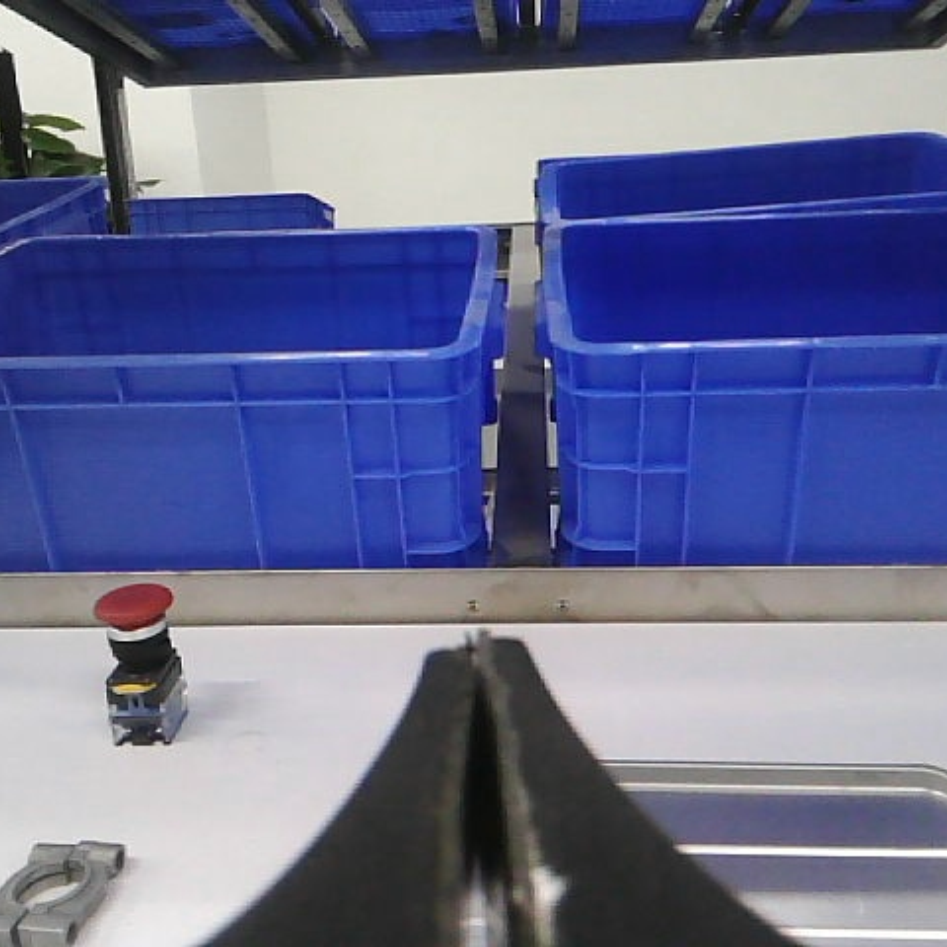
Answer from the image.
Q1. How much do the fingers need to go left or right to get in line with the silver-grey tray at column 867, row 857? Reply in plain English.
A1. Around 6.3 inches right.

Q2. Using the camera on my hand, how far up or down is the silver-grey tray from where I point? Reply in plain English.
A2. Moving 8.7 inches down aligns it.

Q3. Compute the distance along the gripper's forward axis from the finger tips to the silver-grey tray. Reply in plain English.
A3. The silver-grey tray is 8.5 inches ahead.

